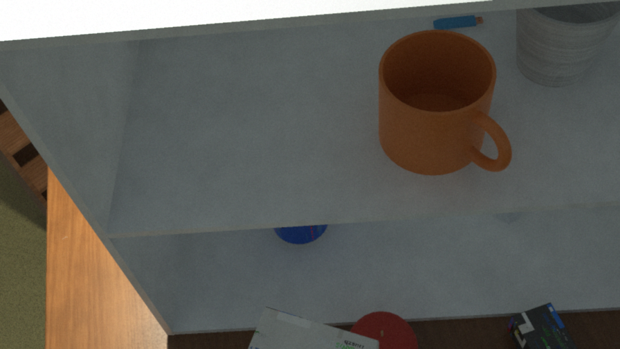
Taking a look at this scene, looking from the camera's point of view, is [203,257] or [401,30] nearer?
[401,30]

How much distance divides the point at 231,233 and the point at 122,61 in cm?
25.2

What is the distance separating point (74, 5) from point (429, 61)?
29.4 centimetres

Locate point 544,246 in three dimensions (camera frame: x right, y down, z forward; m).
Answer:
(0.258, 0.079, 0.729)

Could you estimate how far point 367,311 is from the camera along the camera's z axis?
70.4 cm

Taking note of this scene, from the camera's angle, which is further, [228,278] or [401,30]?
[228,278]

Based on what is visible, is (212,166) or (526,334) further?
(526,334)

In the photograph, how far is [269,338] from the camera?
0.53 metres

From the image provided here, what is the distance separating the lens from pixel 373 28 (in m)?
0.65

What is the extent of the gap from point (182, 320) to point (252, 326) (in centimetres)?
7.8

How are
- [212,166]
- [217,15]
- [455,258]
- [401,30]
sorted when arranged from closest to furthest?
[217,15], [212,166], [401,30], [455,258]

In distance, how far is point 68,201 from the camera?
0.83 metres

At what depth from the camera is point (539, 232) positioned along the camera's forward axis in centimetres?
74.0

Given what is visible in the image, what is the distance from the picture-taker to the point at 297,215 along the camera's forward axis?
0.53m

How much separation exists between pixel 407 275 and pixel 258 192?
0.25 m

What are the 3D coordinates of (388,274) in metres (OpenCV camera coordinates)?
(0.086, 0.109, 0.726)

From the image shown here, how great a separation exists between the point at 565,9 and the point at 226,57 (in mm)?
313

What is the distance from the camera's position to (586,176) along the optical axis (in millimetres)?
528

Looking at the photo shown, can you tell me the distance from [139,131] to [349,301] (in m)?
0.29

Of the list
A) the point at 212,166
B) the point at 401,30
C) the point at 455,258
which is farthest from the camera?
the point at 455,258

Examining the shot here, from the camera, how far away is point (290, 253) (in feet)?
2.46

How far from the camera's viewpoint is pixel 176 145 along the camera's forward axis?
58.3cm

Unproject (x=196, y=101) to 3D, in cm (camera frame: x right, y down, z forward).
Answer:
(-10.4, -6.7, 61.1)
